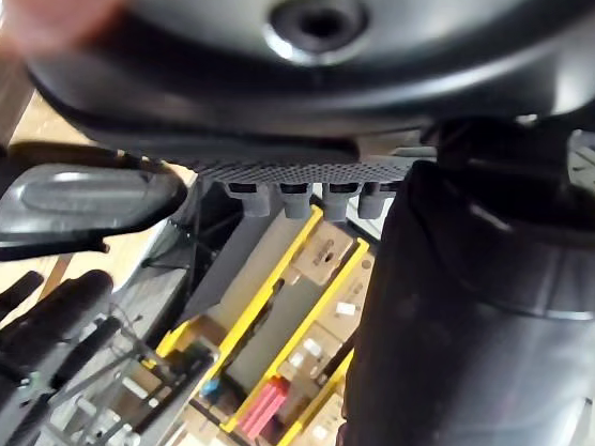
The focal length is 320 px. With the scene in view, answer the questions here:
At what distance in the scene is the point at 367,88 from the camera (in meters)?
0.043

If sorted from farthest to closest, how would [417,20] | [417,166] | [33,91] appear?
[33,91] > [417,166] > [417,20]

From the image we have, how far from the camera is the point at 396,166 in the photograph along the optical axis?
77mm

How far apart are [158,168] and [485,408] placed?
541 mm

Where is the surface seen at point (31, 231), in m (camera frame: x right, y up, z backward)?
(-0.301, -0.011, -0.381)

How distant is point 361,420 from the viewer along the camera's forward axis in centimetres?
6.6

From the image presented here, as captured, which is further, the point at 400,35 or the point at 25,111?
the point at 25,111

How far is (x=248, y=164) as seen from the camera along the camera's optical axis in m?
0.075

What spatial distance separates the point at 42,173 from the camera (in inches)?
14.02

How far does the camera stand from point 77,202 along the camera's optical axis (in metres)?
0.412

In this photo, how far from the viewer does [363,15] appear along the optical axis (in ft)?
0.123

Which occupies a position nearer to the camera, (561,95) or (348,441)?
(561,95)

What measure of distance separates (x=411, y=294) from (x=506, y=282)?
0.015 m

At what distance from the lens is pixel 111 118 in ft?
0.172

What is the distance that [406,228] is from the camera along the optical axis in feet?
0.185

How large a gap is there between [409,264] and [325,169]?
0.132 feet

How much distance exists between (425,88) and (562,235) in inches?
1.07

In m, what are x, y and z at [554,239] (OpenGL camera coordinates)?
(0.035, -0.002, -0.041)

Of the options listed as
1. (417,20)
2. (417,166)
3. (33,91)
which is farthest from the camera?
(33,91)

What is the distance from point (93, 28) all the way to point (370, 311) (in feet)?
0.210

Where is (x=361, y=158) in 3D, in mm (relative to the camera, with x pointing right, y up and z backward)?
(13, 13, -67)

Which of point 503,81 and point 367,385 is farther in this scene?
point 367,385

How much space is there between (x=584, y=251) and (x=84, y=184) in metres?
0.473
